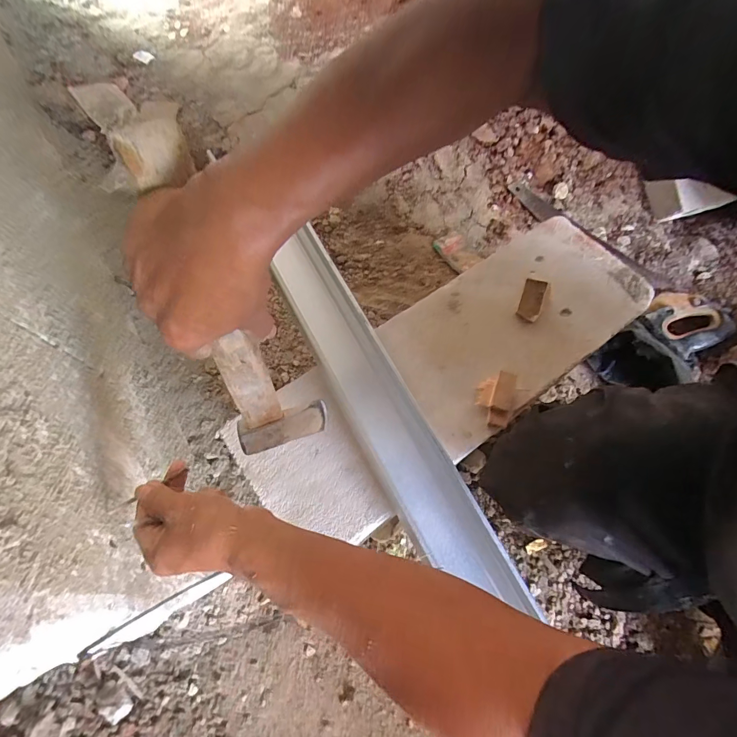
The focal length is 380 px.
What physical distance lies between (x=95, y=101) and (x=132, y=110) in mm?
102

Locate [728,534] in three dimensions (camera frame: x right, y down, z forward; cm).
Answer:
(25.4, 11.7, 27.1)

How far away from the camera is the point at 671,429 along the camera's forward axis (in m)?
0.33

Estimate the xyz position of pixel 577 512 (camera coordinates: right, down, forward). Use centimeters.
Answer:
(16.8, 11.6, 30.9)

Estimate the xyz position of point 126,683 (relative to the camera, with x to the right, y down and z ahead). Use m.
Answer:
(-0.326, 0.423, 0.516)

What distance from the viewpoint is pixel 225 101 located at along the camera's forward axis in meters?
1.00

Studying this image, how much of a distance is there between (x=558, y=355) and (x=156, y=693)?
70.0 centimetres

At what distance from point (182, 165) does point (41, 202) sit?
57.2cm

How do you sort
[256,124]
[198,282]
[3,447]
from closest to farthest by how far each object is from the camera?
1. [198,282]
2. [3,447]
3. [256,124]

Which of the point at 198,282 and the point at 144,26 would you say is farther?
the point at 144,26

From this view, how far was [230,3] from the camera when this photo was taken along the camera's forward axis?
1.20 meters

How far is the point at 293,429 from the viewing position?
376 mm

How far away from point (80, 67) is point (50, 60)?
0.253ft

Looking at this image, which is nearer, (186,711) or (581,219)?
(186,711)

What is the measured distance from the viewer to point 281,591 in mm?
261

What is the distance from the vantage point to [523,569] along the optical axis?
1.992ft

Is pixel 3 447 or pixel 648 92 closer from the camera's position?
pixel 648 92

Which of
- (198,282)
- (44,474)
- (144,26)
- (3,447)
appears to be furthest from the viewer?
(144,26)

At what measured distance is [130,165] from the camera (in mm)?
214

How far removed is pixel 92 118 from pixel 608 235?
129.6 cm

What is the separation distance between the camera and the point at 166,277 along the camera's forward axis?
214mm

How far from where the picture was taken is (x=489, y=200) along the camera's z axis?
843 mm

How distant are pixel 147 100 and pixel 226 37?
0.29 m
